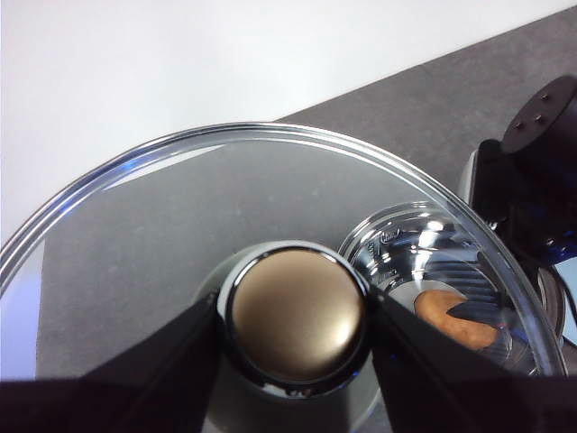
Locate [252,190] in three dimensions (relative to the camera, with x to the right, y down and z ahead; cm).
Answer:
(-7.9, -4.9, 76.4)

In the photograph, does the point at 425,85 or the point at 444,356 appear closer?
the point at 444,356

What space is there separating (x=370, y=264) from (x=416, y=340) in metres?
0.413

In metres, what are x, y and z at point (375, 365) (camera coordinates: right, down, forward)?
(0.023, 0.042, 0.117)

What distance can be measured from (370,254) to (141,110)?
531 mm

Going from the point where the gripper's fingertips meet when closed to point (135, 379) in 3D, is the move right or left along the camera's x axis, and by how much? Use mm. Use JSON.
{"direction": "left", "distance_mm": 31}

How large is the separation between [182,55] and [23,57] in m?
0.244

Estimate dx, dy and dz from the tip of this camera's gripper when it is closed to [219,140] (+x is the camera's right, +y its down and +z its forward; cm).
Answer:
(-3.8, -6.5, 7.3)

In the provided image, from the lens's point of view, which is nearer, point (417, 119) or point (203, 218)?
point (203, 218)

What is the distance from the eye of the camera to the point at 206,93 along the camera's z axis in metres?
0.790

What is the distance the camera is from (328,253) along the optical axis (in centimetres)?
11.6

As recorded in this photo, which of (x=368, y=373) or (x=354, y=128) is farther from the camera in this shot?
(x=354, y=128)

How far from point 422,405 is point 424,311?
0.413 m

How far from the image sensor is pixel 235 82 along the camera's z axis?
79.3 centimetres

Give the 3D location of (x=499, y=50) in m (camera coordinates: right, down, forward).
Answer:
(0.444, -0.364, 0.896)

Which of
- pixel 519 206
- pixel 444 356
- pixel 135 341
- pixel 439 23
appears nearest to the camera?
pixel 444 356

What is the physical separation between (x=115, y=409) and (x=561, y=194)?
314mm

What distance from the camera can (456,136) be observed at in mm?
763

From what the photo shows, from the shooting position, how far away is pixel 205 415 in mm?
111

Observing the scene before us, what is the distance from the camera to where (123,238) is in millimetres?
755

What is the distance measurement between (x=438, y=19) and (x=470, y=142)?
0.293 metres

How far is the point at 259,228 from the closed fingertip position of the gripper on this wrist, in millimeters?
576

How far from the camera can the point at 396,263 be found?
1.597ft

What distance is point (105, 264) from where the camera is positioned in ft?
2.378

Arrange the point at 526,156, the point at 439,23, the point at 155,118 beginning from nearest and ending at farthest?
the point at 526,156 < the point at 155,118 < the point at 439,23

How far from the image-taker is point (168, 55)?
2.342 ft

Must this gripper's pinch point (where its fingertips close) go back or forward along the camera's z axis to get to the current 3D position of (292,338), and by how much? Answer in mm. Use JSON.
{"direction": "back", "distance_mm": 29}
